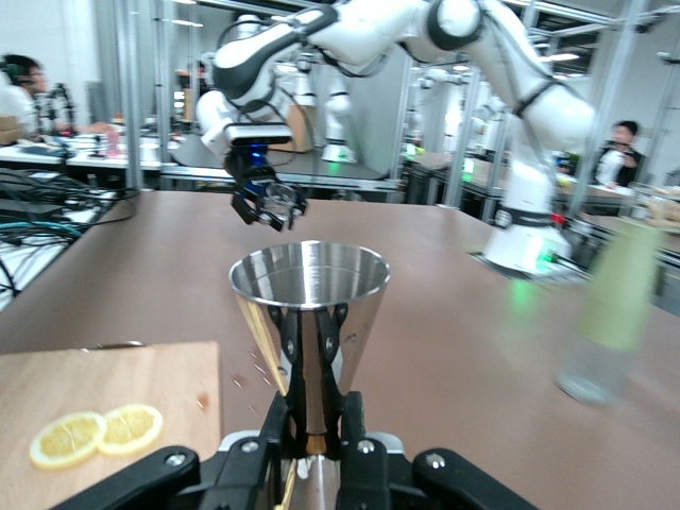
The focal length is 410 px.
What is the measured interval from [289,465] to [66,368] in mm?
441

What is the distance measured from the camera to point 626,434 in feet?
1.590

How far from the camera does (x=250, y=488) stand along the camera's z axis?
0.307ft

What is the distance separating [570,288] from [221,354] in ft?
2.586

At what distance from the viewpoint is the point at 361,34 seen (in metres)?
0.762

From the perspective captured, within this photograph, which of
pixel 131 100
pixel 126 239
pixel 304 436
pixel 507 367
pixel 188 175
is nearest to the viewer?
pixel 304 436

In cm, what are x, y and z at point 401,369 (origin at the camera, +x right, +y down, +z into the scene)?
(7.8, 14.9, 56.0)

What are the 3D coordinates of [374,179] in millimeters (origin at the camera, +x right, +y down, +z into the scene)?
(170, -443, 2277)

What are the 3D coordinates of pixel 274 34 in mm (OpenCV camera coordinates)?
(-122, -397, 723)

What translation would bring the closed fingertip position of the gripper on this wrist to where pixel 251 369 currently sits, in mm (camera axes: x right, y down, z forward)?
(-107, 77, 358)

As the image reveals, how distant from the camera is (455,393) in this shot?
52.1cm

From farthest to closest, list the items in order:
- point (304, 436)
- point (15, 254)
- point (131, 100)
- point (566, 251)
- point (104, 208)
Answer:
point (131, 100), point (104, 208), point (566, 251), point (15, 254), point (304, 436)

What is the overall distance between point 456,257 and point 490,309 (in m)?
0.303

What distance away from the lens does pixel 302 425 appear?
0.127m

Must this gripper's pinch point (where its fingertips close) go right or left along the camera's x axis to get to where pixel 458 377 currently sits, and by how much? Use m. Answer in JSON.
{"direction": "right", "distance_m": 0.166}

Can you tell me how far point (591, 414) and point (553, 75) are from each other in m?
0.689

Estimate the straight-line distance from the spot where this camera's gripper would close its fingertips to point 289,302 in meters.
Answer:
0.054

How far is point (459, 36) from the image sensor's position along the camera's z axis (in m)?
0.798

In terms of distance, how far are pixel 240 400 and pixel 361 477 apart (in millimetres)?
400

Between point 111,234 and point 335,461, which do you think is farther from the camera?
point 111,234

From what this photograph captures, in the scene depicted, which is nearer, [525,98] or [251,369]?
[251,369]

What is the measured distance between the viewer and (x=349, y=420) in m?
0.136

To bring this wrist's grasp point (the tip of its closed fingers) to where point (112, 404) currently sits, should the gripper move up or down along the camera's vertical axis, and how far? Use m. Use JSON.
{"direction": "down", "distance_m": 0.083}

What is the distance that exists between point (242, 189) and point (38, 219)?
0.510m

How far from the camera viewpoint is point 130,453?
35.4cm

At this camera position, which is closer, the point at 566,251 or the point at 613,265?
the point at 613,265

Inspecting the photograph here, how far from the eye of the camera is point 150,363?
47.8 cm
